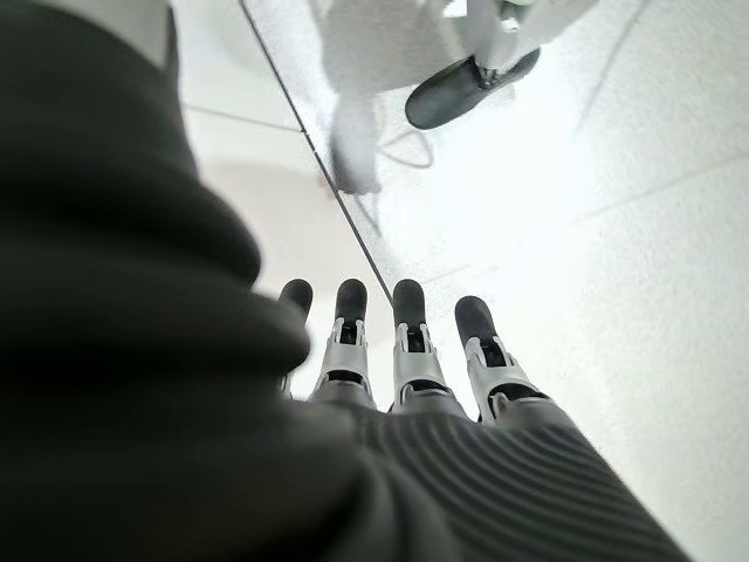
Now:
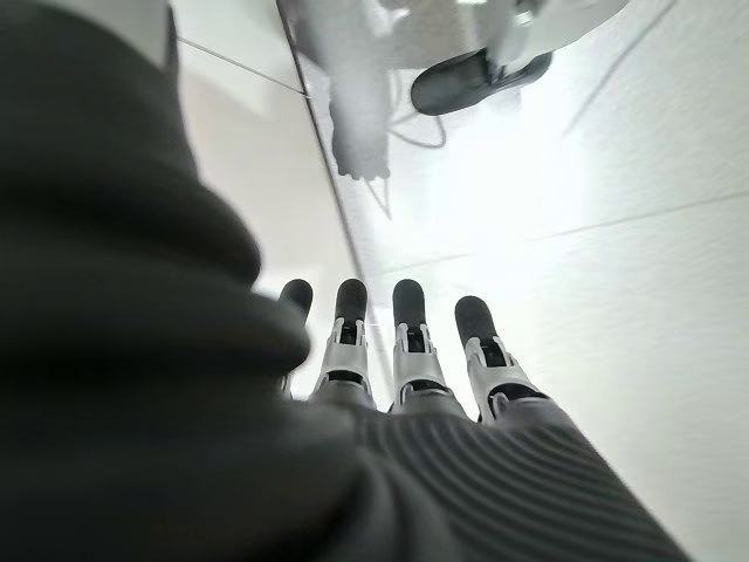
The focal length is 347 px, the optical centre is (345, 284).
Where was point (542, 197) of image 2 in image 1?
[557, 185]
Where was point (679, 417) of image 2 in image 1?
[745, 385]
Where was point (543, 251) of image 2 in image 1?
[569, 238]
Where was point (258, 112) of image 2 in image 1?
[265, 158]
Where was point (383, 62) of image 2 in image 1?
[371, 87]
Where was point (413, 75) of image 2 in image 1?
[405, 93]
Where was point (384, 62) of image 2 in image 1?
[373, 87]
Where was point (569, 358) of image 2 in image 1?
[619, 344]
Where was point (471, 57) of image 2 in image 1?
[461, 66]
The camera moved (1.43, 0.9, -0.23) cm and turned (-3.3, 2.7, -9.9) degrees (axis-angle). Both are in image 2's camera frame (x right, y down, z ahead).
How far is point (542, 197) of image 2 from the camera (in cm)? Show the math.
Same point in image 1: (557, 185)
Lens distortion: small
Without the rotation = (557, 185) rotated by (3.3, -2.7, 9.9) degrees = (553, 203)
Disparity in x = 553 - 542 = 11 px
Pixels from centre = 553 - 345 = 208 px
Depth = (focal length * move right - pixels from centre * move ahead) / disparity = (347 * 1.43 - 208 * (-0.23)) / 11 = (496.21 - (-47.84)) / 11 = 544.05 / 11 = 49.5 cm
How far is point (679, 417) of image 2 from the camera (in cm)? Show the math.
Same point in image 1: (745, 385)
Lens distortion: too large to triangulate
Depth: about 53.1 cm
